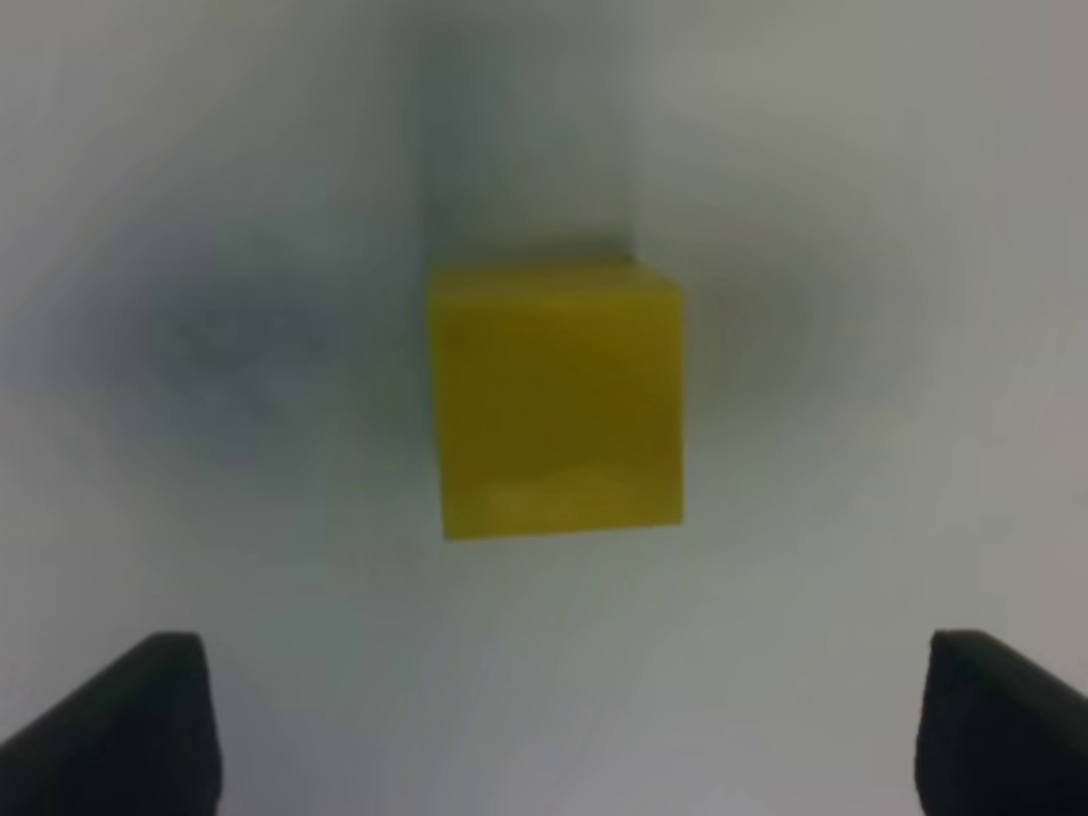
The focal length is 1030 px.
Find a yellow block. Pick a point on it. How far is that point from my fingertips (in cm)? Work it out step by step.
Where the fingertips would meet: at (581, 666), depth: about 12.4 cm
Yellow block: at (556, 361), depth: about 16.4 cm
Forward = object depth - fingertip depth = 16.4 - 12.4 = 4.0 cm
Right of the fingertips: about -0.3 cm
Down from the fingertips: about -3.9 cm
Distance = sqrt(forward^2 + right^2 + down^2) = sqrt(4.0^2 + (-0.3)^2 + (-3.9)^2) = 5.6 cm
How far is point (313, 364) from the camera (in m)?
0.201
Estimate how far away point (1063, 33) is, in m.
0.204
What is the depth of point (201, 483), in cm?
20.4
